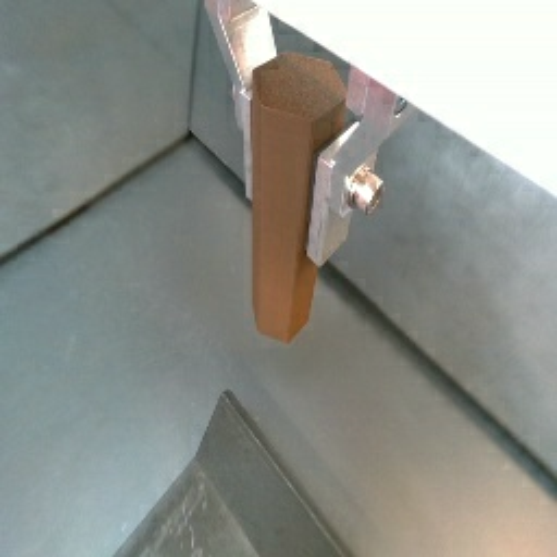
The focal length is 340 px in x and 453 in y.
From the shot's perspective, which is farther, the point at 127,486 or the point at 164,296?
the point at 164,296

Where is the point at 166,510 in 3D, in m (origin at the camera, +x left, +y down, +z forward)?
(0.060, 0.099, 0.194)

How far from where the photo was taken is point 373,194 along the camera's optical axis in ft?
0.369

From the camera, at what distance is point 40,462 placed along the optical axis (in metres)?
0.210

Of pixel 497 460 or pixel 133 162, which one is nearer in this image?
pixel 497 460

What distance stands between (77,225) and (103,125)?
0.074 meters

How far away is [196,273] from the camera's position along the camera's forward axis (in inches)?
11.09

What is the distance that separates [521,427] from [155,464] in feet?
0.755

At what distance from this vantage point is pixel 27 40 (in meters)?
0.278

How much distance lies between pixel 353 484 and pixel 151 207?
24.2 centimetres

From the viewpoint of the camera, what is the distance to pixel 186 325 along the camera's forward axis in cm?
25.8

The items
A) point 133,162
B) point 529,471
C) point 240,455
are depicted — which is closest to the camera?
point 240,455

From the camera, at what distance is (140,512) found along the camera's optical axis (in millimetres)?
199

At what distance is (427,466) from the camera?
0.704 feet

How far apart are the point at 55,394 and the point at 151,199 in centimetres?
15.2

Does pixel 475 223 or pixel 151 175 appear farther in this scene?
pixel 151 175

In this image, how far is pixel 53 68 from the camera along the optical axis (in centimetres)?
28.9

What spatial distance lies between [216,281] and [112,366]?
9.0cm

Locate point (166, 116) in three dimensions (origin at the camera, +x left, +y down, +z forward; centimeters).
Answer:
(10.7, -12.6, 34.5)

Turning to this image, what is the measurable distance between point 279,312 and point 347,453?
98mm

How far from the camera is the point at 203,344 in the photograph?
0.251m

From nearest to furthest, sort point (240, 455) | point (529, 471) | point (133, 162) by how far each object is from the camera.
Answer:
point (240, 455), point (529, 471), point (133, 162)

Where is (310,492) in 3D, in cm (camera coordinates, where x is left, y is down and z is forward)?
(-2.3, 9.7, 20.6)
